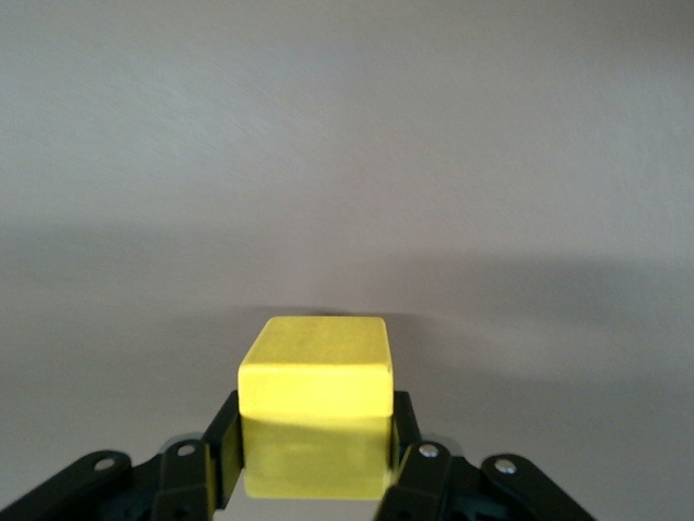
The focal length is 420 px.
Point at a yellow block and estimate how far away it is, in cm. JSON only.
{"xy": [315, 373], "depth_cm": 13.3}
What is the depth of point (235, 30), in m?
0.19
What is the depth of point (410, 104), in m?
0.19
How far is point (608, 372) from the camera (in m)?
0.21
